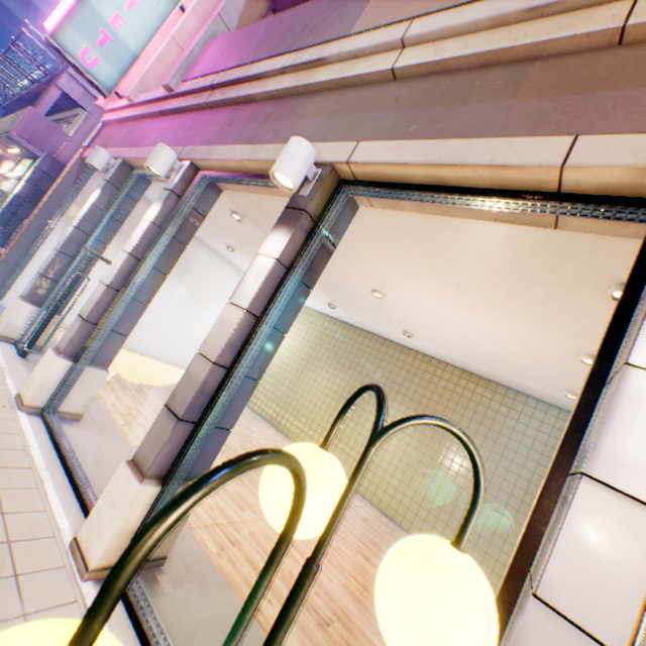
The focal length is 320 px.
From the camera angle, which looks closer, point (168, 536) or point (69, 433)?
point (168, 536)

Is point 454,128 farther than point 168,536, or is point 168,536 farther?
point 168,536

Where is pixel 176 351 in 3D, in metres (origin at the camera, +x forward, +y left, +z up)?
(12.07, 5.49, -1.08)

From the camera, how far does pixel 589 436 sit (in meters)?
1.63

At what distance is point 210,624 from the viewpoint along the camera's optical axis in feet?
9.31

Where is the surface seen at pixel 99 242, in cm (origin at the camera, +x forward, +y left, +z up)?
(684, 473, 170)

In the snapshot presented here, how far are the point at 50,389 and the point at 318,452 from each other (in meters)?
5.16

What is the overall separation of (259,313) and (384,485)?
7.53 meters

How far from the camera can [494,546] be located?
283 inches

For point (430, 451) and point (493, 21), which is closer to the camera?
point (493, 21)

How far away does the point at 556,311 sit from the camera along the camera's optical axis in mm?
3908

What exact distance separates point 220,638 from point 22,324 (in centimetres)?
667

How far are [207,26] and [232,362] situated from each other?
694cm

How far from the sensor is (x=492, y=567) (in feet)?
23.2

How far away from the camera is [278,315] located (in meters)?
3.35

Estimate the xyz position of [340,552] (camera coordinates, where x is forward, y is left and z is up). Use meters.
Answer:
(5.29, -0.29, -3.76)

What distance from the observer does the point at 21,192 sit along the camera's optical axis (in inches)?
432

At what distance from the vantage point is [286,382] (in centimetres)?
1170

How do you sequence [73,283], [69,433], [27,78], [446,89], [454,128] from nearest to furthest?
[454,128], [446,89], [69,433], [73,283], [27,78]

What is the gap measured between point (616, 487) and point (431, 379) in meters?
8.13

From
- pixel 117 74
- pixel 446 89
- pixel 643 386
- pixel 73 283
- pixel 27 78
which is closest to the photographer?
pixel 643 386

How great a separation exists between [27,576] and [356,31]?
5.89 metres

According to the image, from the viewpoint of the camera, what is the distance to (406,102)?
3.05 metres
